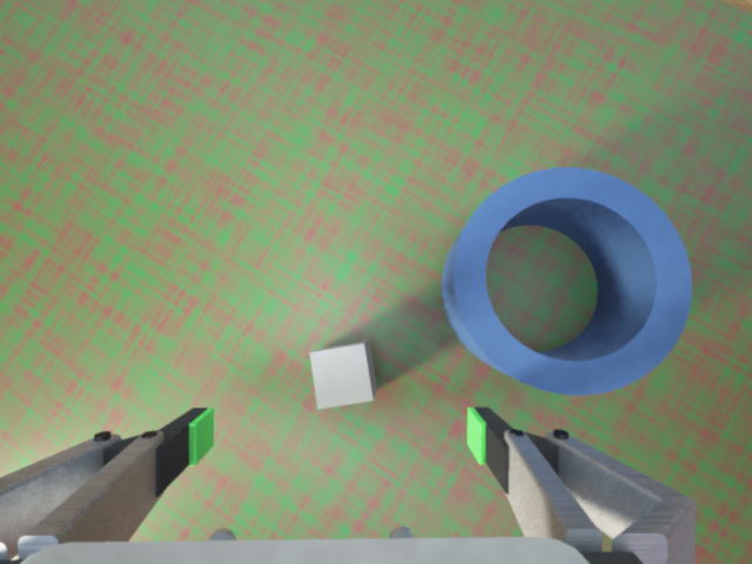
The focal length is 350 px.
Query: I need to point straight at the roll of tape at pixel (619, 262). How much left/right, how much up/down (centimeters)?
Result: right by 14.2 centimeters; up by 7.0 centimeters
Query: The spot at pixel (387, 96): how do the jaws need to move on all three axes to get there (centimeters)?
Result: right by 2.4 centimeters; up by 18.0 centimeters; forward by 8.4 centimeters
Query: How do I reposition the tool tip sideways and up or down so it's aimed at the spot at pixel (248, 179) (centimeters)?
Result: left by 6.7 centimeters; up by 12.7 centimeters
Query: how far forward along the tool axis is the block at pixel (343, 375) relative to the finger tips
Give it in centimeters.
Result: 3.5 centimeters
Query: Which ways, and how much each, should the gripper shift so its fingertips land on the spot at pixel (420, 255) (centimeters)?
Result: right by 4.3 centimeters; up by 7.6 centimeters; forward by 6.9 centimeters
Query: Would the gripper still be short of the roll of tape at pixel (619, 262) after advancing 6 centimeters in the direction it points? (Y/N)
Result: N
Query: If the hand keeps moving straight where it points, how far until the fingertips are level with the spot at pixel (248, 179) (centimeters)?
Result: 8.6 centimeters
